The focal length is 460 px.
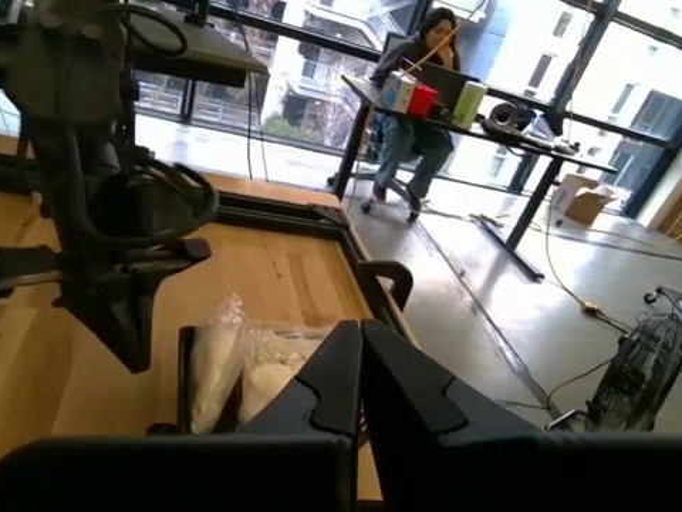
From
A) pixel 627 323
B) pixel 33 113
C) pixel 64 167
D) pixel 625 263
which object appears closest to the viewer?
pixel 33 113

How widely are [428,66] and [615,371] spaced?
1.696 meters

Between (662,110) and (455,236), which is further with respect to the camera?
(662,110)

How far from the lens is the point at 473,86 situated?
2478 mm

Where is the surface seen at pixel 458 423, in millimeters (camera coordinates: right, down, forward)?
(15, 22, 61)

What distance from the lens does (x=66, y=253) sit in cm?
32.3

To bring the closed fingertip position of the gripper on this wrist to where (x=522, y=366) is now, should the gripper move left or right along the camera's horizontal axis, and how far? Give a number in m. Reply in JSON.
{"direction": "right", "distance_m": 0.826}

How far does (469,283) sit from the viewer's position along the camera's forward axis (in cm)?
272.5

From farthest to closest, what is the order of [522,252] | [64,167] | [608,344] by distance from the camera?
[522,252] → [608,344] → [64,167]

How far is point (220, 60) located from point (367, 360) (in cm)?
107.1

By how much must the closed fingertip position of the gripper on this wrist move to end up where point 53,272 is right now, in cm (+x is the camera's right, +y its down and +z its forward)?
(-19.2, -0.8, 17.9)

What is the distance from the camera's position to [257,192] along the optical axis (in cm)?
77.6

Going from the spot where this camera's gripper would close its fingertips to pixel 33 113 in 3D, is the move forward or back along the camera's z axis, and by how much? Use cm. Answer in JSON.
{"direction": "forward", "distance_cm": 15.4}

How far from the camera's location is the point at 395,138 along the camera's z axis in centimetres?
288.8

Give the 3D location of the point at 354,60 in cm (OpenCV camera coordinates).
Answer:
(9.6, -145.2, 343.5)

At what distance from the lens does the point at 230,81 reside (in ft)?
3.450

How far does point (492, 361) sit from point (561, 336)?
0.649m

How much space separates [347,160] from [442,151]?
729 millimetres

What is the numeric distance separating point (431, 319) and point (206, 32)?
159.0 centimetres

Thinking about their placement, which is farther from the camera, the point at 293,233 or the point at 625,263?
the point at 625,263

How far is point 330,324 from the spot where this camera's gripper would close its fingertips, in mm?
437

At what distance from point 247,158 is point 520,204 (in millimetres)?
2417

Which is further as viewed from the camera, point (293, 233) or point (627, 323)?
point (627, 323)

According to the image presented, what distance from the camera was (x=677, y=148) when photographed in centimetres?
457.3

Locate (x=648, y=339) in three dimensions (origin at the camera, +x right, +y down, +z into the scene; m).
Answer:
(1.066, 0.289, 1.638)

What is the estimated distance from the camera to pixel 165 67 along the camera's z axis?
988 mm

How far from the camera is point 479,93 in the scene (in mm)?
2478
